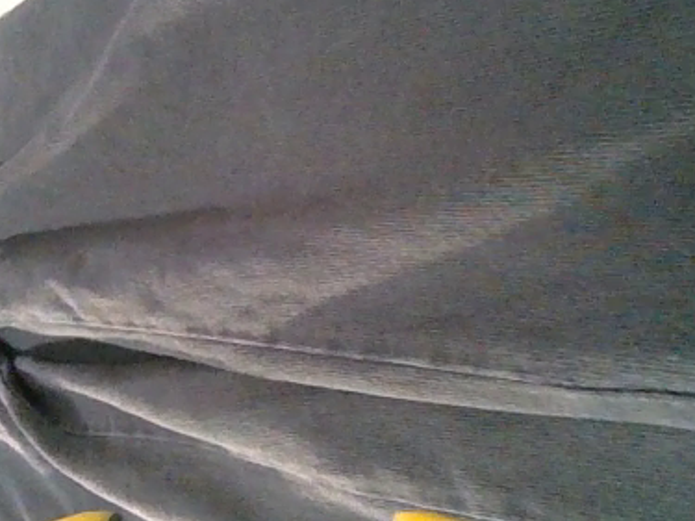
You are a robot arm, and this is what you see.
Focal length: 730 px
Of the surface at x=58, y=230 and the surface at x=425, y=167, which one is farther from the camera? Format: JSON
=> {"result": "surface at x=58, y=230"}
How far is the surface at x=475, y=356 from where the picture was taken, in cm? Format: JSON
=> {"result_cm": 16.4}
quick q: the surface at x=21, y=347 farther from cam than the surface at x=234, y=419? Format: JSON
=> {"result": true}
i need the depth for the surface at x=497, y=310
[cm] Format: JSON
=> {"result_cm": 15.9}
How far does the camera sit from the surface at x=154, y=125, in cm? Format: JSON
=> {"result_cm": 21.9}
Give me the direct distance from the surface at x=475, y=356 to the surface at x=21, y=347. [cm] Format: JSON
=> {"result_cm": 21.1}
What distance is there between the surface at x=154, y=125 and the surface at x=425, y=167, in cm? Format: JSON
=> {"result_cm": 9.5}
